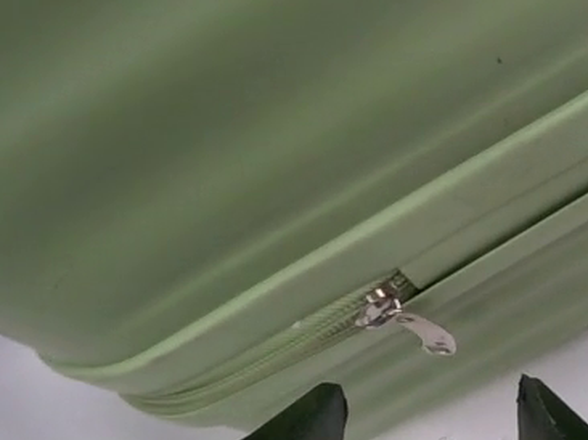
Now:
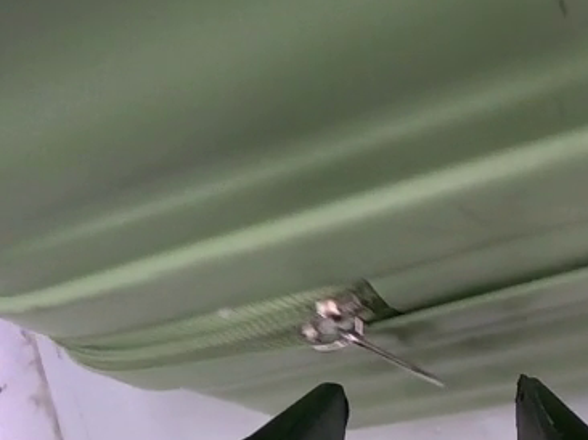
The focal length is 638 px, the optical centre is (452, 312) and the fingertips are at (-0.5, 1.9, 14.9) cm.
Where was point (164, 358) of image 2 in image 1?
[251, 377]
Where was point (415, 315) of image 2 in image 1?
[432, 289]
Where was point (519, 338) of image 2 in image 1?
[506, 295]
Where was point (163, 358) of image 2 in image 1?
[249, 378]
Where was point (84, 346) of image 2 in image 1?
[178, 391]
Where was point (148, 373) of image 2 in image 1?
[233, 399]
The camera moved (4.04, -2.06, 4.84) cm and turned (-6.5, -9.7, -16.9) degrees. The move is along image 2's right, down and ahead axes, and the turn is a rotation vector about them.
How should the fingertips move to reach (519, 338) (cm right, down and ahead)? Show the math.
In image 1: (506, 295)
Lens distortion: small
Without the rotation = (506, 295) rotated by (6.5, 9.7, 16.9) degrees = (630, 255)
Parallax in x = 630 - 519 = 111 px
Pixels from centre = 630 - 452 = 178 px
Depth = (focal length * move right - pixels from centre * move ahead) / parallax = (638 * 4.04 - 178 * 4.84) / 111 = (2577.52 - 861.52) / 111 = 1716 / 111 = 15.5 cm
Right of the camera = (x - centre x) * depth / focal length = (519 - 452) * 15.5 / 638 = 1.6 cm
Down from the camera = (y - centre y) * depth / focal length = (338 - 312) * 15.5 / 638 = 0.6 cm
From the fingertips = (right, down, depth) - fingertips = (1.6, 0.6, 15.5) - (-0.5, 1.9, 14.9) = (2.1, -1.3, 0.6) cm
Is that point where the fingertips would close? maybe
